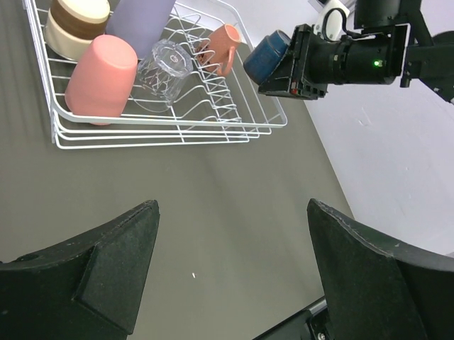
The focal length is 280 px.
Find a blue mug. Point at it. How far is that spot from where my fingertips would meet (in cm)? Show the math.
Where the fingertips would meet: pixel (232, 206), depth ≈ 14.9 cm
Blue mug: pixel (267, 56), depth ≈ 44.1 cm
Ahead = object depth - fingertip depth = 44.1 - 14.9 = 29.2 cm
Right of the fingertips ≈ 5.7 cm
Down from the fingertips ≈ -20.2 cm
Total distance = √(ahead² + right² + down²) = √(29.2² + 5.7² + (-20.2)²) = 36.0 cm
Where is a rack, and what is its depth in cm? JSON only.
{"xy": [216, 110], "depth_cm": 58.9}
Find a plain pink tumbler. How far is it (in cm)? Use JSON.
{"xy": [101, 81], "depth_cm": 32.3}
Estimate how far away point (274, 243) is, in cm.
54.2
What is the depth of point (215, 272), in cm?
43.4
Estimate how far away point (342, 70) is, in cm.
36.1
